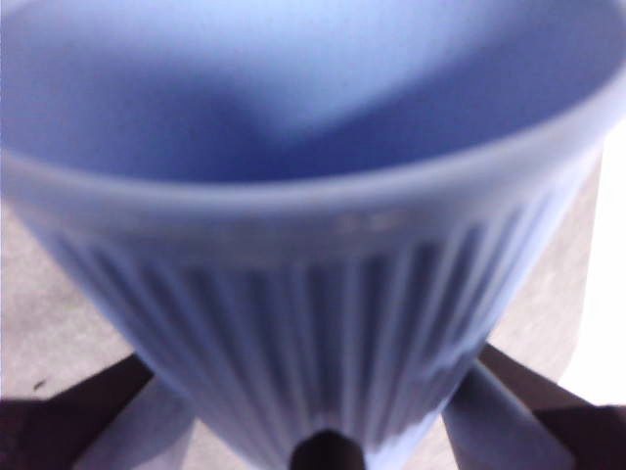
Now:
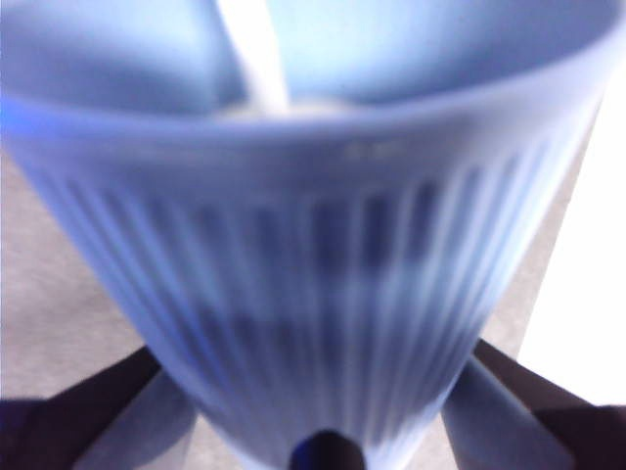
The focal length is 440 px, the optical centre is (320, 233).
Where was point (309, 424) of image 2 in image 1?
moved
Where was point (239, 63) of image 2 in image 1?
out of view
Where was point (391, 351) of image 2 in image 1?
moved
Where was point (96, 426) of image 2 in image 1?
on the gripper
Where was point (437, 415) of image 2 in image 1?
on the gripper
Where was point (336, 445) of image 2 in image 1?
on the gripper
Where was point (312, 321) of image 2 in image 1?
moved
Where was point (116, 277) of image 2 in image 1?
moved
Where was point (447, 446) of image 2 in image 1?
on the gripper
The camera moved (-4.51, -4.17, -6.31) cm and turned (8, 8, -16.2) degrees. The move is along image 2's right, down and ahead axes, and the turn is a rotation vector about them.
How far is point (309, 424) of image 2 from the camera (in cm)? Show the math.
In image 1: it moved, so can't triangulate
Depth ≈ 7.4 cm
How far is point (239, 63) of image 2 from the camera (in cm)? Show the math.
In image 1: out of view, so can't triangulate
Depth ≈ 12.4 cm
